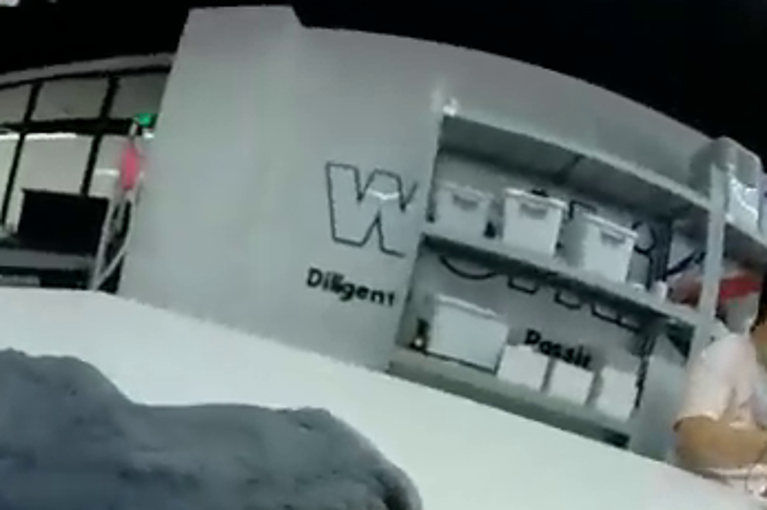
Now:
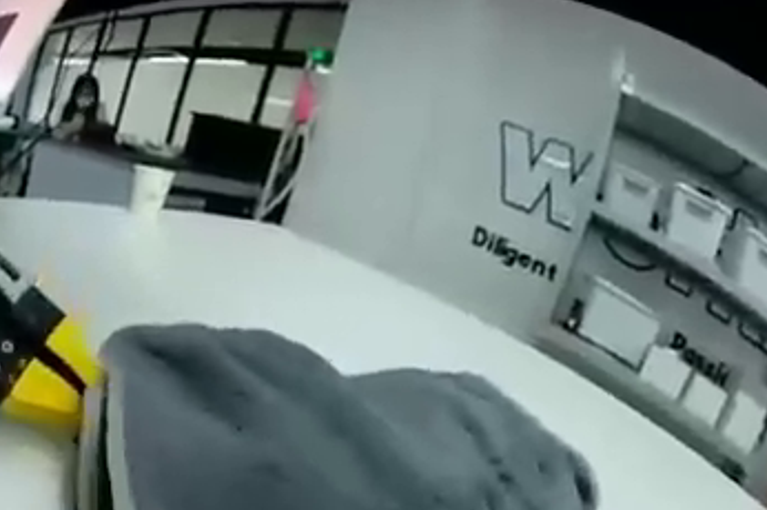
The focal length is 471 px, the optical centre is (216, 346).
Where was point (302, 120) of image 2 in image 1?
[129, 186]
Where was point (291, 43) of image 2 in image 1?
[117, 111]
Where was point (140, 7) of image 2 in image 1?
out of view
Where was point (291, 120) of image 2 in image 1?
[118, 188]
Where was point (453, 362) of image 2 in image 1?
[294, 400]
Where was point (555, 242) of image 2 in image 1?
[390, 269]
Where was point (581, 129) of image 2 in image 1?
[406, 158]
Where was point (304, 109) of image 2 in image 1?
[131, 175]
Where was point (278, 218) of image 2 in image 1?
[112, 288]
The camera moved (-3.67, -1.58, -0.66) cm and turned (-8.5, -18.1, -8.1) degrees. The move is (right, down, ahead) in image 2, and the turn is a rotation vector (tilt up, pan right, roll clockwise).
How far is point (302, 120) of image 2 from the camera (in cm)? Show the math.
In image 1: (129, 186)
Lens distortion: too large to triangulate
Estimated depth ≈ 250.0 cm
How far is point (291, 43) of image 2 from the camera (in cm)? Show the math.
In image 1: (117, 111)
Lens distortion: too large to triangulate
Estimated depth ≈ 328.9 cm
